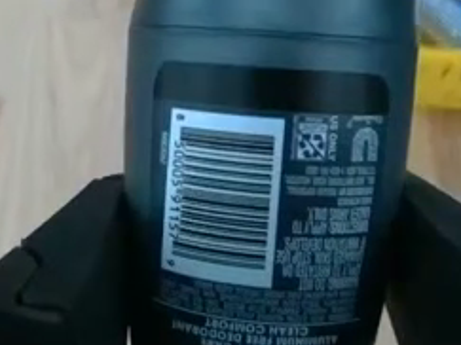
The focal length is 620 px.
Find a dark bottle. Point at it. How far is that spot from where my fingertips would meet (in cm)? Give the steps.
Where the fingertips would meet: pixel (255, 192), depth: about 11.0 cm
Dark bottle: pixel (272, 69), depth: about 7.8 cm
Ahead = object depth - fingertip depth = 7.8 - 11.0 = -3.2 cm
Right of the fingertips: about -0.1 cm
Down from the fingertips: about -2.1 cm
Straight-line distance = sqrt(ahead^2 + right^2 + down^2) = sqrt((-3.2)^2 + (-0.1)^2 + (-2.1)^2) = 3.8 cm
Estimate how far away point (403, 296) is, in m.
0.089
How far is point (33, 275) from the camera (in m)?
0.068
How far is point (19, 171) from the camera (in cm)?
25.6
